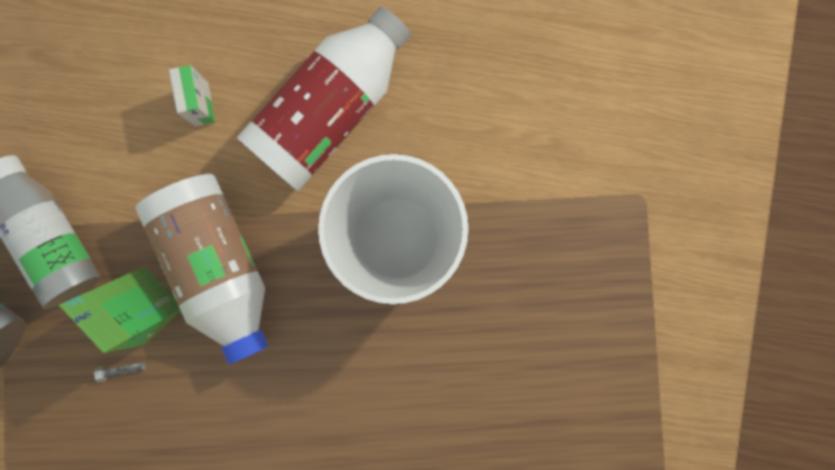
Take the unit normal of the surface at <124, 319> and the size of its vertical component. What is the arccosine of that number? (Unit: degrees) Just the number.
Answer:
67
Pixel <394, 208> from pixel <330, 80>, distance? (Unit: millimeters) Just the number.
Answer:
107
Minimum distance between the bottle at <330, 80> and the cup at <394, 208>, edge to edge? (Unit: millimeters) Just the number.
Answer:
38
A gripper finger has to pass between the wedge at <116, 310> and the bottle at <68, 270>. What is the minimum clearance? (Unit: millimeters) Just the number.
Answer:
13
